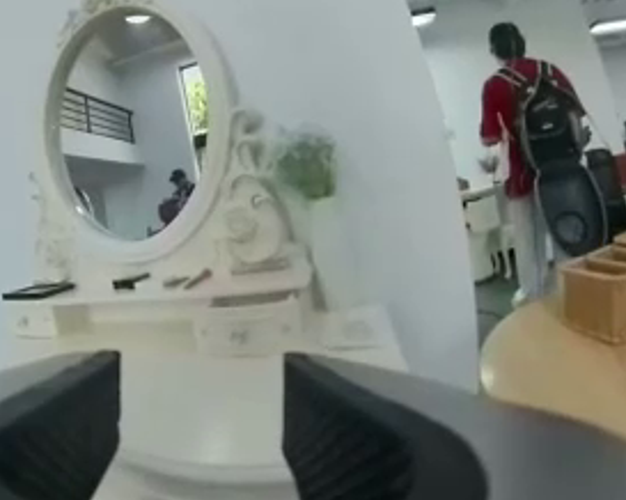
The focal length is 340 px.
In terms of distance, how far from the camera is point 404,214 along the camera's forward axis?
2.283 ft

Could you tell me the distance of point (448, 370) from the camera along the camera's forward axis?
741 mm

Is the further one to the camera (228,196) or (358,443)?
(228,196)

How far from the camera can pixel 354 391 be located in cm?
9.3

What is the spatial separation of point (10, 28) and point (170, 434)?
119.6 centimetres

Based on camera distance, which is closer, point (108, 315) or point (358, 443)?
point (358, 443)

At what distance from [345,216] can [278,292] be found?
0.728 ft

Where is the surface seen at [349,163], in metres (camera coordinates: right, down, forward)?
(0.076, -0.165, 0.684)

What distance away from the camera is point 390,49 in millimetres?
646

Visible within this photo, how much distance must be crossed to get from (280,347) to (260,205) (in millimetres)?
280

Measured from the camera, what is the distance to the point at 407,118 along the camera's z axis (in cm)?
66.8

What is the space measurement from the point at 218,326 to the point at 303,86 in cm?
48.7

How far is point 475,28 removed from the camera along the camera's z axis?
291.3 centimetres

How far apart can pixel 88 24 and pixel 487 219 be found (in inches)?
129.59

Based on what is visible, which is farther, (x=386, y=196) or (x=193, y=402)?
(x=386, y=196)

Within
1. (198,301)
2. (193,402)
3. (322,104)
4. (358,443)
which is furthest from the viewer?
(322,104)

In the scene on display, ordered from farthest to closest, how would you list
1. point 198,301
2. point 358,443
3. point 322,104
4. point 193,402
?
point 322,104, point 198,301, point 193,402, point 358,443

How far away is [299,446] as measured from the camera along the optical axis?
4.24 inches

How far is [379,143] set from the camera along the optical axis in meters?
0.676

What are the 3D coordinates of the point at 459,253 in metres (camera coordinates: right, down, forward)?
(0.287, 0.012, 0.704)

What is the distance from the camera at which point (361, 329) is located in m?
0.579

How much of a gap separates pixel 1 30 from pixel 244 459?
1295 mm

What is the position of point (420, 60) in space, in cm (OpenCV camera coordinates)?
(23.5, -36.4, 65.0)
